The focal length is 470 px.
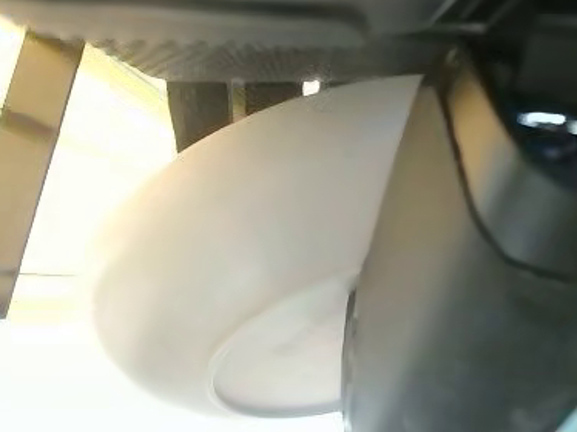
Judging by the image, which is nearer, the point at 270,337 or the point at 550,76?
the point at 550,76

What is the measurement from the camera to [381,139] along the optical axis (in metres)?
0.084

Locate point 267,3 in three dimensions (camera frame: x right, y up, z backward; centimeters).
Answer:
(-0.2, 2.4, -5.3)

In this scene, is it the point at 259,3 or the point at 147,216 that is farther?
the point at 147,216

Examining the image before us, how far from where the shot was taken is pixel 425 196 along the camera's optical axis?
62mm

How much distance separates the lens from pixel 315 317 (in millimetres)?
109

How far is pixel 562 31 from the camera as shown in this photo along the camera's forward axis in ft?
0.169

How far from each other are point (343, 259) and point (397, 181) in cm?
2.7

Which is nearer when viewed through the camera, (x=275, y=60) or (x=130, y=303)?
(x=275, y=60)

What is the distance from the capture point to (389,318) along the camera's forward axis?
2.83 inches

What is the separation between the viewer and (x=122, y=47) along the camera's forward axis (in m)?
0.065

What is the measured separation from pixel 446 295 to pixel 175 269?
6.6 cm

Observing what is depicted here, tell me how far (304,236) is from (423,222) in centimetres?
3.5

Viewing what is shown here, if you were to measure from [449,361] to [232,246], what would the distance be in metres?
0.051

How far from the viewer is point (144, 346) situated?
0.121 m

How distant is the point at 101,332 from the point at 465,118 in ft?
0.368

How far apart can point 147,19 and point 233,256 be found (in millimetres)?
54

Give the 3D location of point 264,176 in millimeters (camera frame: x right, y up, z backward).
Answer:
(-5, 8, -95)

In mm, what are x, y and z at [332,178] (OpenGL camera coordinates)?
(8, 7, -89)

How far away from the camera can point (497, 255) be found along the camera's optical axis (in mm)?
53

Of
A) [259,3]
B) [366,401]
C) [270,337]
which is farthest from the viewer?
[270,337]

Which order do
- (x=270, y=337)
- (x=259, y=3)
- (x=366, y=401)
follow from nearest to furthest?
(x=259, y=3)
(x=366, y=401)
(x=270, y=337)

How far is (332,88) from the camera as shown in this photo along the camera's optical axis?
8.9cm
